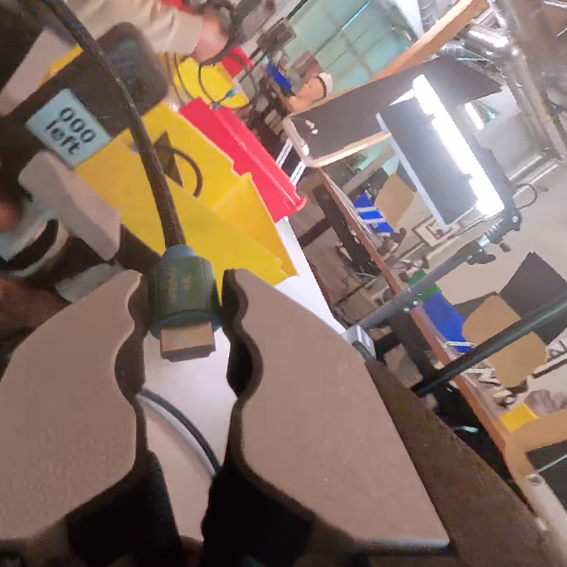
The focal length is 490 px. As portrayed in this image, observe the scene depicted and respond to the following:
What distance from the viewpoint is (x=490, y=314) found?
89.20 inches

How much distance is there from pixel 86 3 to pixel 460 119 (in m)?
0.665

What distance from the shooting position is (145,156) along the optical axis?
0.533ft

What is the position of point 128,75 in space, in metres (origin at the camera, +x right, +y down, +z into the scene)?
(-0.086, -0.113, 0.256)

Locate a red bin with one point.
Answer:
[243,142]

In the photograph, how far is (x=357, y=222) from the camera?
2.908 meters

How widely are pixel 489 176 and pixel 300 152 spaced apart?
0.505 meters

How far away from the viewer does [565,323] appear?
6.541ft

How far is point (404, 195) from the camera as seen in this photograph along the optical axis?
3128mm

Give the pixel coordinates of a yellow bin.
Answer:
(211, 230)

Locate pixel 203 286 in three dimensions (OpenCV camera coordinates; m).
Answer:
(-0.023, 0.001, 0.130)

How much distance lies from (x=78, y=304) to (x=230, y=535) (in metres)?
0.248

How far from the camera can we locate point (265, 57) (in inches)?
188.32

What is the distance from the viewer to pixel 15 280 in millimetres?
208

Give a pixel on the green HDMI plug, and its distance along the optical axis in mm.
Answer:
[184,292], 128 mm

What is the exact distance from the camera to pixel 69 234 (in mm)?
224
